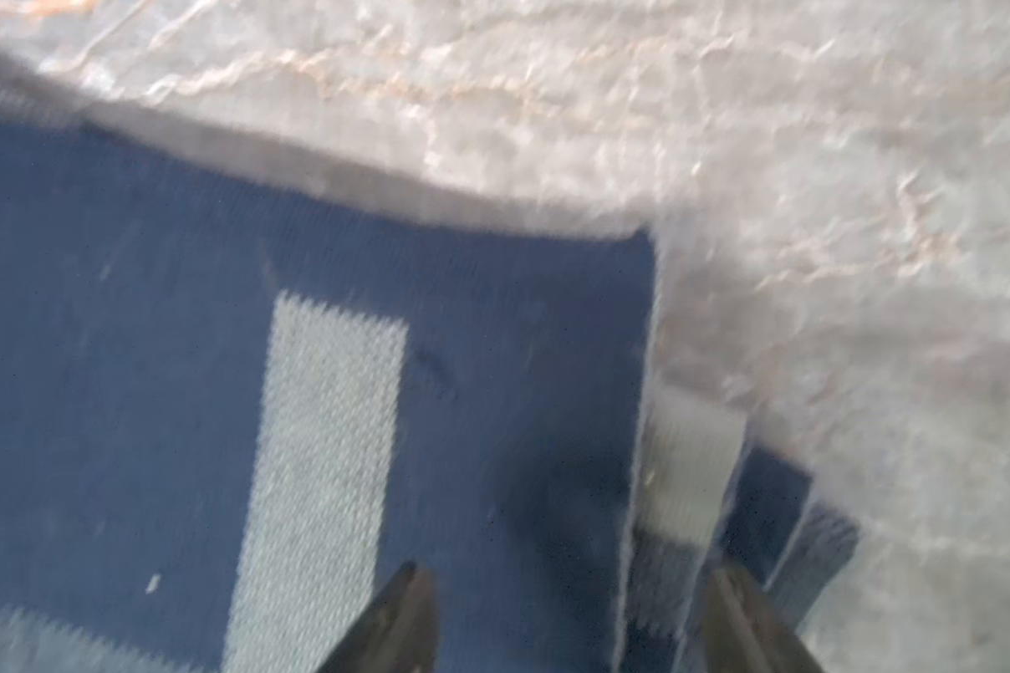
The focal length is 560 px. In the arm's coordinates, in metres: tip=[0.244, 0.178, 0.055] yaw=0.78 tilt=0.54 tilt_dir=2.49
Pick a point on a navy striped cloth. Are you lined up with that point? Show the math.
Navy striped cloth: at (139, 393)
Going straight down, the gripper lands at: (572, 537)
Error right in the picture ≈ -0.103 m
Error up in the picture ≈ 0.029 m
Picture right, in the arm's axes = (cos(yaw), sin(yaw)) = (cos(0.78), sin(0.78)) = (0.711, 0.703)
Picture up, in the arm's axes = (-sin(yaw), cos(yaw)) = (-0.703, 0.711)
Move = error right · picture right + error up · picture up = -0.103 · (0.711, 0.703) + 0.029 · (-0.703, 0.711) = (-0.094, -0.052) m
Target = tip + move = (0.244, 0.178) + (-0.094, -0.052) = (0.150, 0.126) m
Length of the move = √((-0.094)² + (-0.052)²) = 0.107 m
Lined up (within 0.02 m)? 0.107 ≥ 0.02, so no
